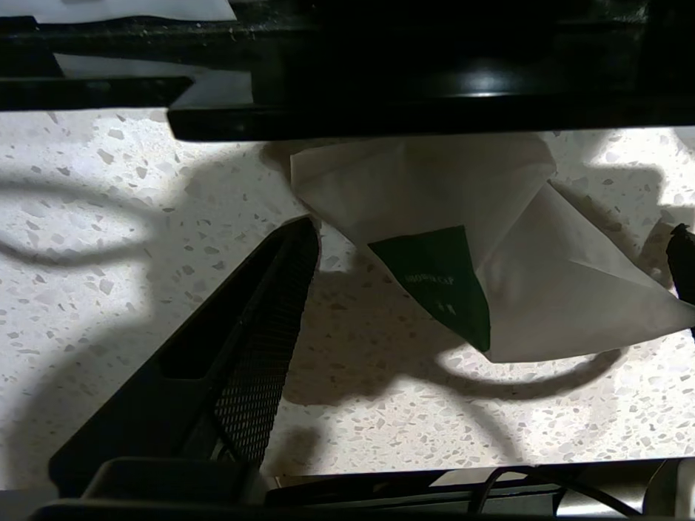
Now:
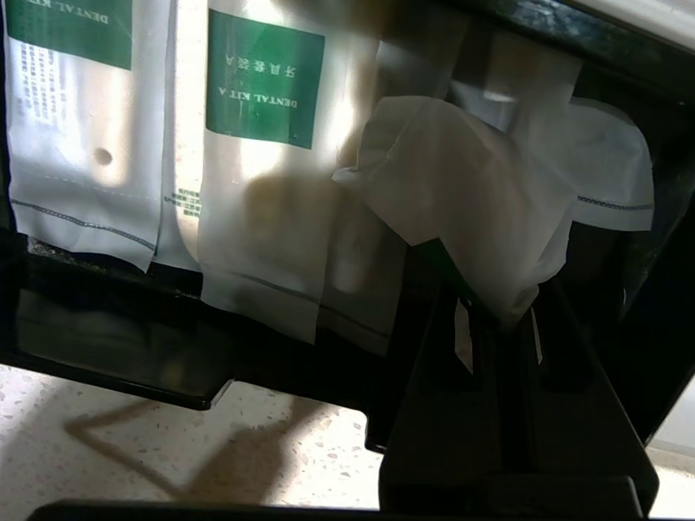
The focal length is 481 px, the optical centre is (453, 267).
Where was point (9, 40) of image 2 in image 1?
out of view
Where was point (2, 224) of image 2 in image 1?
out of view
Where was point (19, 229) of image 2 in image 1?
out of view
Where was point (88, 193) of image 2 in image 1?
out of view
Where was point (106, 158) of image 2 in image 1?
out of view
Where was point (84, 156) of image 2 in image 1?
out of view
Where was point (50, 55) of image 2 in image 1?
out of view
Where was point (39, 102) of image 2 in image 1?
out of view
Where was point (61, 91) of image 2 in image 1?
out of view
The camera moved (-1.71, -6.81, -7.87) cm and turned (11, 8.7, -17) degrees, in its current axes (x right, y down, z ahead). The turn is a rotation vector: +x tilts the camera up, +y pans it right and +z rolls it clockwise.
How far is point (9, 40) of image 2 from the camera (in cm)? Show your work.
Match in image 1: out of view, so can't triangulate
Estimated depth ≈ 11.6 cm
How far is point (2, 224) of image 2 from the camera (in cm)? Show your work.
Match in image 1: out of view, so can't triangulate
Estimated depth ≈ 14.1 cm
